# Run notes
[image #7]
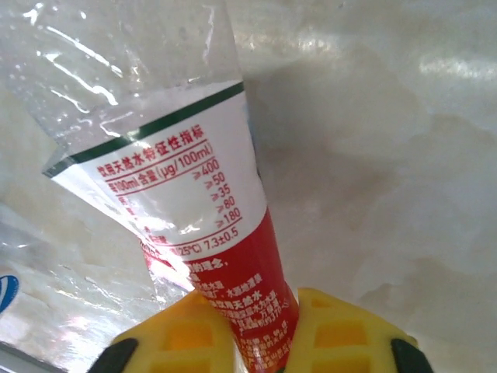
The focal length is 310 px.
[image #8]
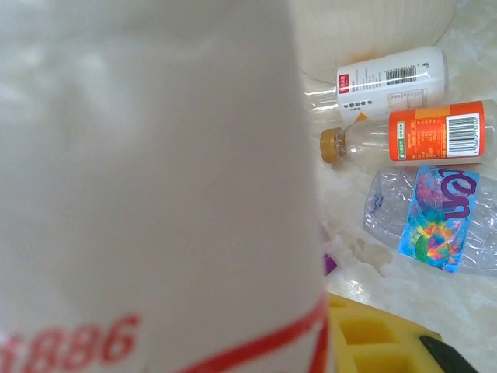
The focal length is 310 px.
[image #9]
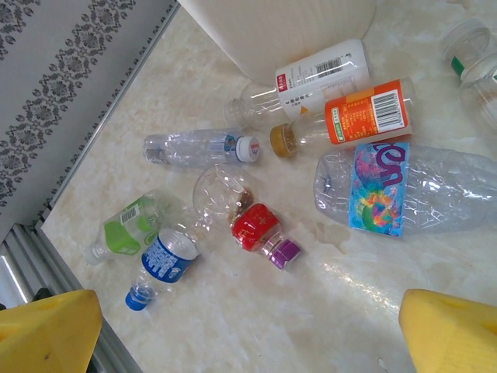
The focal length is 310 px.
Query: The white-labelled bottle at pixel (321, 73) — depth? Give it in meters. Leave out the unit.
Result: 0.335
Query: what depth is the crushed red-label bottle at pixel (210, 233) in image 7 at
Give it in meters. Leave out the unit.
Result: 0.061
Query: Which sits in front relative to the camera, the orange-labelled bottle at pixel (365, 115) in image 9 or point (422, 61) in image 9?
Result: orange-labelled bottle at pixel (365, 115) in image 9
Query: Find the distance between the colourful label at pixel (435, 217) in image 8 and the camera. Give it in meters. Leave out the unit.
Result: 0.262
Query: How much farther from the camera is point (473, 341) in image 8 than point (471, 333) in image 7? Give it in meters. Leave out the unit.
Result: 0.149
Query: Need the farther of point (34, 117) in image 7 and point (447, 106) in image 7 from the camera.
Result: point (34, 117) in image 7
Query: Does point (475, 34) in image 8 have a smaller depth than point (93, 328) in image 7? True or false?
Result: False.
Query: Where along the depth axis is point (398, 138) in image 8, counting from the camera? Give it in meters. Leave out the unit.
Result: 0.291
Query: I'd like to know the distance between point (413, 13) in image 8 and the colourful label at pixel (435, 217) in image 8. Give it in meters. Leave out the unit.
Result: 0.201
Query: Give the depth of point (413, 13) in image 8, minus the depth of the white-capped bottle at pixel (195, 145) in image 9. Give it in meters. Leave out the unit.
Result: -0.126
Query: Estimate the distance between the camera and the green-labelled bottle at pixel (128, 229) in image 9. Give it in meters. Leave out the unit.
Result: 0.411
